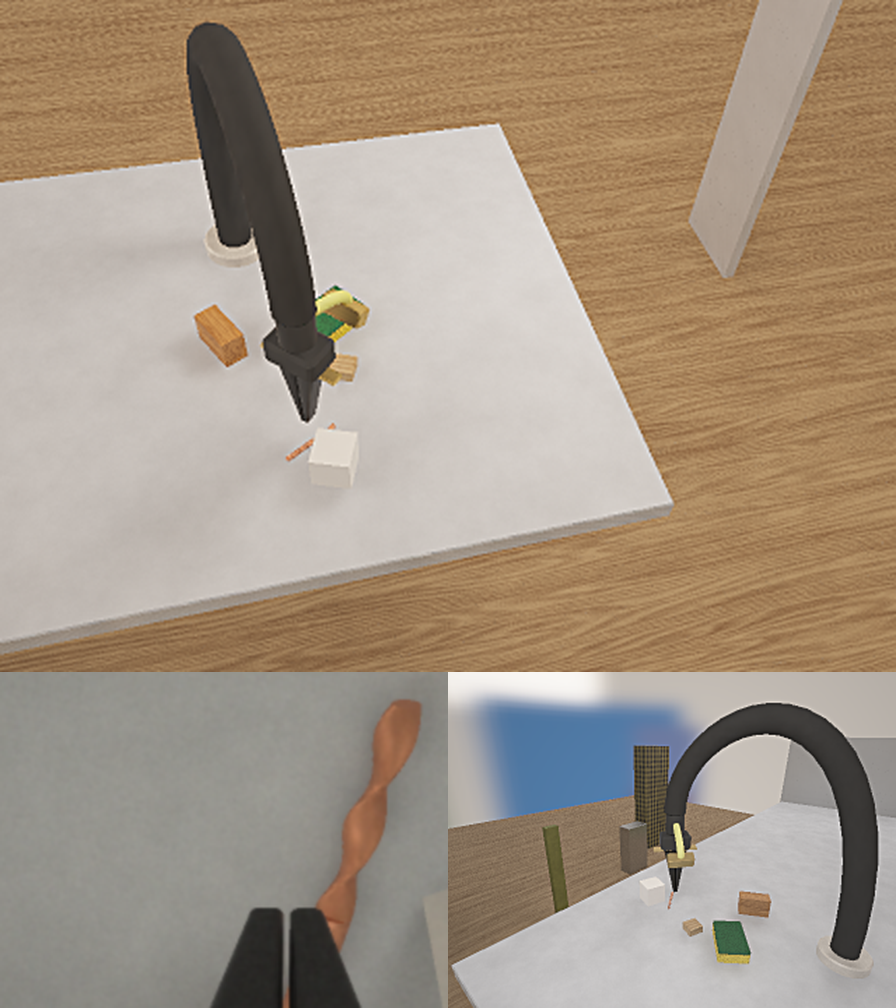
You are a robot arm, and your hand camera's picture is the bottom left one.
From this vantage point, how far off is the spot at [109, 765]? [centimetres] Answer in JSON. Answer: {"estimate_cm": 16}
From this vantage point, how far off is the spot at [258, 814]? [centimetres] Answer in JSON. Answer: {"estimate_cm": 16}
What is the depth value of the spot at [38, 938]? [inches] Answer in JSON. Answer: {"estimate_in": 7}
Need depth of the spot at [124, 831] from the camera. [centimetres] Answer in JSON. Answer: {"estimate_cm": 17}
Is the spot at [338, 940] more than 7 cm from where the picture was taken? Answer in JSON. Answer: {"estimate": true}
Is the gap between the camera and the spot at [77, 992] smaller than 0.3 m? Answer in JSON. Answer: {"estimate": true}
